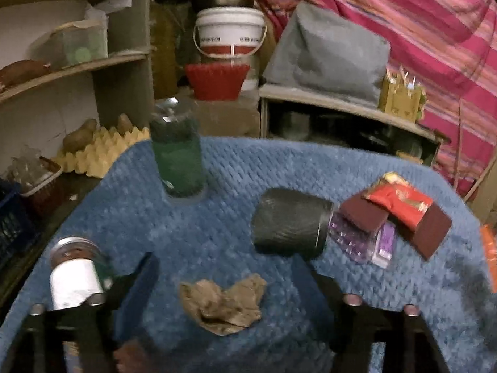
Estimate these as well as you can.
Of the white-labelled jar or the green bottle at (180,156), which would a right-moving sweep hit last?
the green bottle
Which side of the green bottle at (180,156), right or left from the camera's view, can a gripper come in from sideways with no risk of bumping the white-labelled jar?
right
